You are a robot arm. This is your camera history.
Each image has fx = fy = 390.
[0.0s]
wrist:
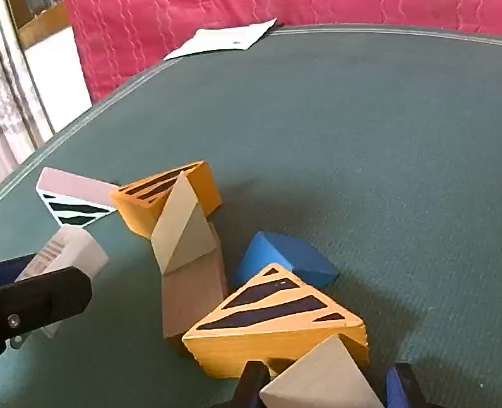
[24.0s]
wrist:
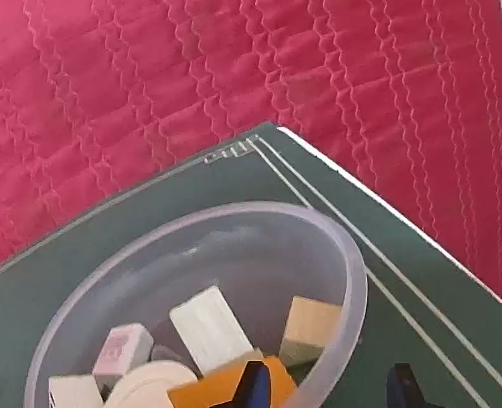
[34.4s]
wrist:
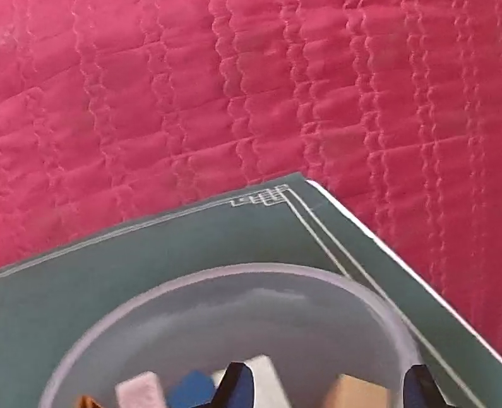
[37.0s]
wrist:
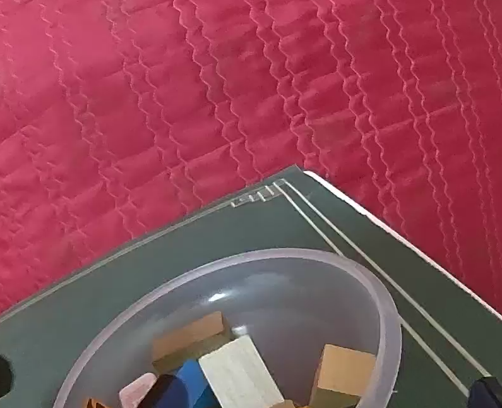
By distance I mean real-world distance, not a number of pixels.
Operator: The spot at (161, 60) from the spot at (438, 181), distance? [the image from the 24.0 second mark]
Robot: Approx. 531 millimetres.
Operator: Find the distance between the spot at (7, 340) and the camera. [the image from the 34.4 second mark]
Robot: Approx. 345 millimetres.
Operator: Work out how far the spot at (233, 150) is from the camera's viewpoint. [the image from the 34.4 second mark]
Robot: Approx. 581 millimetres.
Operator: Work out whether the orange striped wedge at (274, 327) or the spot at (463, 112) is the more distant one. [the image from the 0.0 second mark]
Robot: The spot at (463, 112).
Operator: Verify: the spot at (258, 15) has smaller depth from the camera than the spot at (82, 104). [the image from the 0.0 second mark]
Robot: Yes.
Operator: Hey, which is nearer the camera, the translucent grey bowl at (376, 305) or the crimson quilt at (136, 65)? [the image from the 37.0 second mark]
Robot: The translucent grey bowl.
